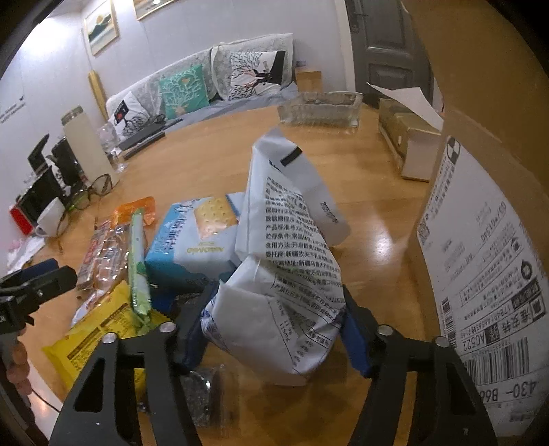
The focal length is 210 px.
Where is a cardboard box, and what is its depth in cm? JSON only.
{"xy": [412, 141], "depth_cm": 16.7}
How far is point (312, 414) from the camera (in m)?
0.087
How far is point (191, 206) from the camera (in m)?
0.168
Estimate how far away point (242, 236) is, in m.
0.091
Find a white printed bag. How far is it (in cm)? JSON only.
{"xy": [277, 313], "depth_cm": 8.2}
